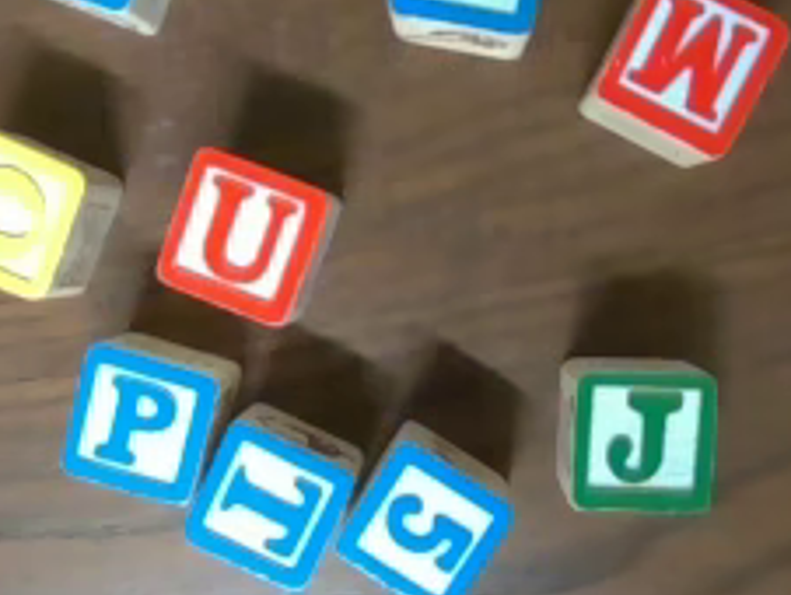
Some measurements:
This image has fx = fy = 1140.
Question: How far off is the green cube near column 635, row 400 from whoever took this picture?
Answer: 24.2 centimeters

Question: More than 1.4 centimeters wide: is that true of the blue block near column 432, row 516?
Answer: yes

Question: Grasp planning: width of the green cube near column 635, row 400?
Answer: 3.3 centimeters

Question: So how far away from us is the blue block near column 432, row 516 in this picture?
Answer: 24.9 centimeters

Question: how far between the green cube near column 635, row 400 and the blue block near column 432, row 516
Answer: 5.0 centimeters

